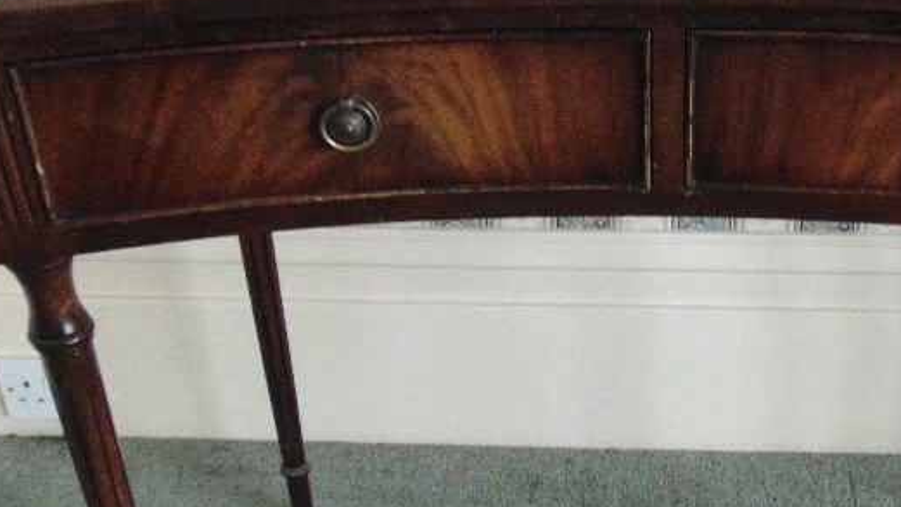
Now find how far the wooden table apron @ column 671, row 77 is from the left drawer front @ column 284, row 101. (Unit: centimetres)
23.8 centimetres
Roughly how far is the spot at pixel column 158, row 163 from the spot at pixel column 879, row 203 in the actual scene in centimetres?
45.0 centimetres
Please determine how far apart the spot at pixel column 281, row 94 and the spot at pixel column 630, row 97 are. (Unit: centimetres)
21.4 centimetres
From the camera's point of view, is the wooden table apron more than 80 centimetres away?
Yep
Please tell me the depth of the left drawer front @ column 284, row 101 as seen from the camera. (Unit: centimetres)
116.6 centimetres
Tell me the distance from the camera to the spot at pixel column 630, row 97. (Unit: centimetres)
118.7 centimetres
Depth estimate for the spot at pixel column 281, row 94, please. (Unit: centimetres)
116.3 centimetres
